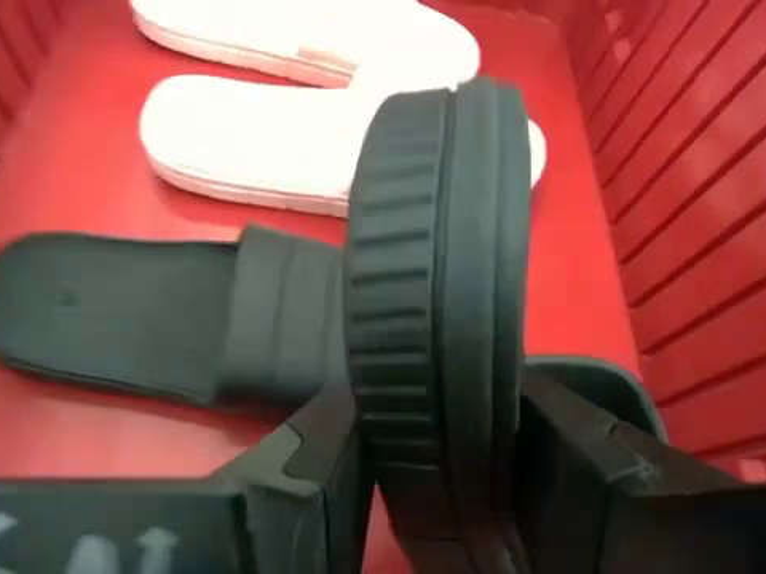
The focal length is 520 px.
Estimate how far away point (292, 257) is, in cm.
25.2
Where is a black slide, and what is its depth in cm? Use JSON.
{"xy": [198, 321], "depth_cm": 25.1}
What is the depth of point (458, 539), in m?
0.091
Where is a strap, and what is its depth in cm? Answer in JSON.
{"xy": [283, 356], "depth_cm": 23.0}
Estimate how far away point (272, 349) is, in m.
0.229
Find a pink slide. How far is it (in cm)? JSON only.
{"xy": [254, 144], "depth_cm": 31.3}
